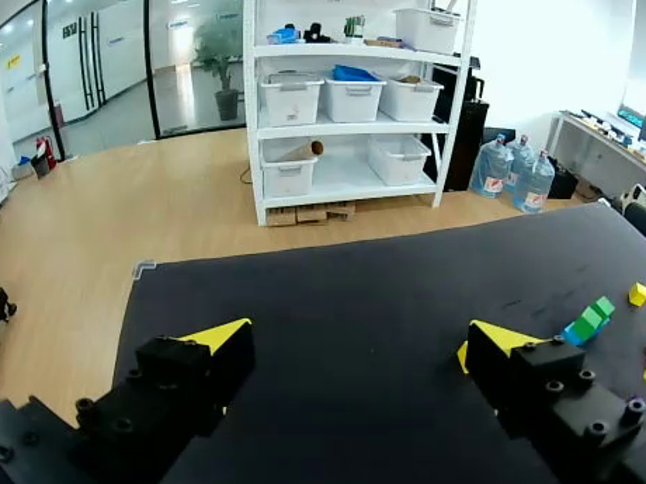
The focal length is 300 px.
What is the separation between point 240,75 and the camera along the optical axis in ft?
8.378

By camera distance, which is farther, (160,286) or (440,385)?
(160,286)

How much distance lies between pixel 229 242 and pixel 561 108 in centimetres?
308.3

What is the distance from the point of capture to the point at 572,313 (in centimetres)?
33.1

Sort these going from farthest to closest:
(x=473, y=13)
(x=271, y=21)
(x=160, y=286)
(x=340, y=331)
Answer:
(x=271, y=21)
(x=473, y=13)
(x=160, y=286)
(x=340, y=331)

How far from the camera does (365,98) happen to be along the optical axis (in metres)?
1.324

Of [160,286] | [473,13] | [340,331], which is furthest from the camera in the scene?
[473,13]

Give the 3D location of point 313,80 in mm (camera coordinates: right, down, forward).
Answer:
(-61, -764, 1261)

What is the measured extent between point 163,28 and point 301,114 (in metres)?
2.167

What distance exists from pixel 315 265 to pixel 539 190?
6.622 ft

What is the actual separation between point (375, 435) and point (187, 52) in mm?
3187

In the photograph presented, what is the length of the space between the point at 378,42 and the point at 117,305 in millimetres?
1848

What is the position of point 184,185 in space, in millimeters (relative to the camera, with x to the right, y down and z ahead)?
(-1055, -399, 2039)

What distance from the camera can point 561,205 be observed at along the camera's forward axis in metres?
1.920

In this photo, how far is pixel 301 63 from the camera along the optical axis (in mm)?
1505

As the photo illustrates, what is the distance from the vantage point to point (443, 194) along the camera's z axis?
6.503 feet

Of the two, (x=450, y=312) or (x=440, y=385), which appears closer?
(x=440, y=385)

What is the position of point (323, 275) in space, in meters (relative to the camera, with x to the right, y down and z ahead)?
(0.001, 0.047, 0.415)

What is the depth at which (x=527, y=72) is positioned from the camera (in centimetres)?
171.9

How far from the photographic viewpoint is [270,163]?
1.484m

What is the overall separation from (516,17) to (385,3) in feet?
3.794

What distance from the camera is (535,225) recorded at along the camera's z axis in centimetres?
50.7

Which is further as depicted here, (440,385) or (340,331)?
(340,331)
